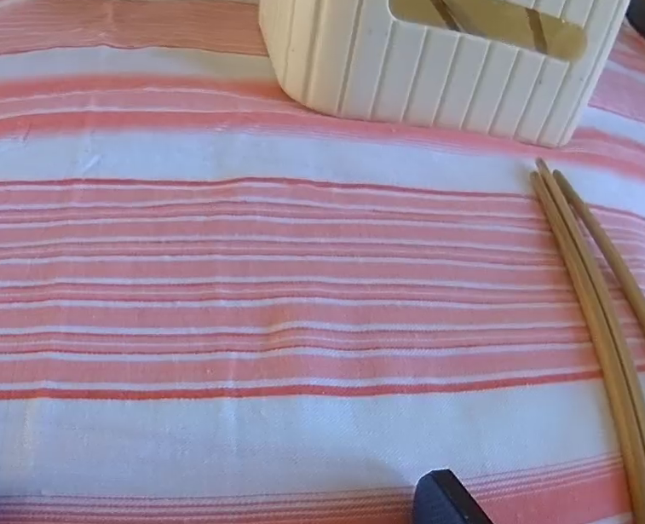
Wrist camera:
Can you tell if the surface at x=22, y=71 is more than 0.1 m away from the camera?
yep

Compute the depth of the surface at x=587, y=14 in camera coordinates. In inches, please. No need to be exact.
8 in

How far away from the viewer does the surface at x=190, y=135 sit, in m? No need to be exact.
0.19 m

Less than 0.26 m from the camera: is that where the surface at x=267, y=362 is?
yep

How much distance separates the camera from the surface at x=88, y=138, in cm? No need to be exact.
18 cm

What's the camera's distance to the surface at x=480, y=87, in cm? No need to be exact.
22 cm

